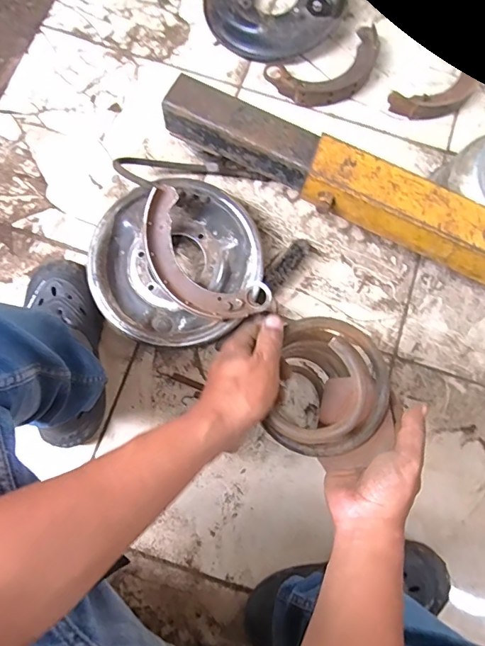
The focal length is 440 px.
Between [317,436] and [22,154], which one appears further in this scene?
[22,154]

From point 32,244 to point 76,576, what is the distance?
1.991 feet

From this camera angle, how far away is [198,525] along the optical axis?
64.4 cm

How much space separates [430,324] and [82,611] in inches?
24.65

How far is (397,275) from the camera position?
2.439 feet

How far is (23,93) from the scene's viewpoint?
795 mm

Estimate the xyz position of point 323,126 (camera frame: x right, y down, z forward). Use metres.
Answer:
(0.150, -0.363, 0.806)

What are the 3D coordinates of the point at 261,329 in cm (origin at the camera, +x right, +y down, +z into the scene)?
(1.8, 0.6, 40.9)

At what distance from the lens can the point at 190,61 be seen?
32.53 inches

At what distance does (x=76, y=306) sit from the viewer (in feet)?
2.16

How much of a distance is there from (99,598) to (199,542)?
1.033 ft

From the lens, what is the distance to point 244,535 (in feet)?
2.12

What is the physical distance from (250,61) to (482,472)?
0.82 metres

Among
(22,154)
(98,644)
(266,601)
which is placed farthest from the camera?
(22,154)

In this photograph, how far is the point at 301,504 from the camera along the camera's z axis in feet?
2.16

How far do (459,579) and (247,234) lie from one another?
1.976ft

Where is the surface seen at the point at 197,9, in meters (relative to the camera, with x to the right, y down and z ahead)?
(-0.086, -0.598, 0.833)

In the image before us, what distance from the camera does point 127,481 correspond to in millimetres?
296

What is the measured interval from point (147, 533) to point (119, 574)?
7.0 centimetres

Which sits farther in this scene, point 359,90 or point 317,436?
point 359,90

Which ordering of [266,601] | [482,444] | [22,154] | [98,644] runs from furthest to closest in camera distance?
[22,154] → [482,444] → [266,601] → [98,644]

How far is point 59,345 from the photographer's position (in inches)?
21.52

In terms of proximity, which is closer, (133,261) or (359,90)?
(133,261)
